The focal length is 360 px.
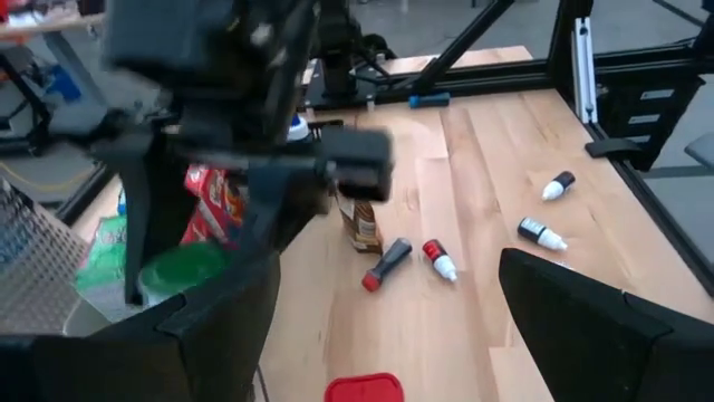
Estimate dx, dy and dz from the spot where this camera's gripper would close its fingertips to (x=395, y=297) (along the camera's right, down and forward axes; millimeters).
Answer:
(25, 72, 245)

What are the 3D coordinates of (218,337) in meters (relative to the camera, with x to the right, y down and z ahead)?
(-0.028, 0.026, 0.071)

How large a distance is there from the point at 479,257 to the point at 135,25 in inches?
13.46

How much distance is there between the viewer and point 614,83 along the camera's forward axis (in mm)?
578

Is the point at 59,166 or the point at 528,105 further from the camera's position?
the point at 59,166

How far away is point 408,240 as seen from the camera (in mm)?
404

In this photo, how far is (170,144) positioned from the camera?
194 millimetres

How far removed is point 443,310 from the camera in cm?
33.8

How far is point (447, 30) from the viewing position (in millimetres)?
3106

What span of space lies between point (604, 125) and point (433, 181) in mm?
380

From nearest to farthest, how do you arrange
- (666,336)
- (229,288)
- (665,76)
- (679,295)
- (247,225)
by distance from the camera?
1. (666,336)
2. (229,288)
3. (247,225)
4. (679,295)
5. (665,76)

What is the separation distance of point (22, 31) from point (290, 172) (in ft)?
8.092

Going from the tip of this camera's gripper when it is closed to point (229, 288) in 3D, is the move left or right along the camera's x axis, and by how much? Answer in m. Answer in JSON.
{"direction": "left", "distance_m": 0.038}

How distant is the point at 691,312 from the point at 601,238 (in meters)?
0.093

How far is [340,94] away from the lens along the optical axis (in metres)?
0.623

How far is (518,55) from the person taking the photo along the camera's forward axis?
27.43 inches

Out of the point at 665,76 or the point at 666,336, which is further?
the point at 665,76

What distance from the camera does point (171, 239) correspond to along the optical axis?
19.7 cm

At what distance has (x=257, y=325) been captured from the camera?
89 mm

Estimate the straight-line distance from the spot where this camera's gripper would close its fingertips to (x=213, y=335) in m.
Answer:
0.056

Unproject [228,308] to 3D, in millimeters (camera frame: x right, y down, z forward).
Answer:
(-27, 22, 75)

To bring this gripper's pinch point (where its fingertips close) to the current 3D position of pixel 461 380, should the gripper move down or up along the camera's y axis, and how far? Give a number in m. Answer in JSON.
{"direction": "down", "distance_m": 0.124}

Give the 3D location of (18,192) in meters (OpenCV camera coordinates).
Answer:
(-0.313, -0.011, 0.328)

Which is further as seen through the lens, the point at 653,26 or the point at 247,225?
the point at 653,26

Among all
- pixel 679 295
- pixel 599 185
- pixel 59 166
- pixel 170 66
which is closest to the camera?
pixel 170 66

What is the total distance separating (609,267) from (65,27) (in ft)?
7.868
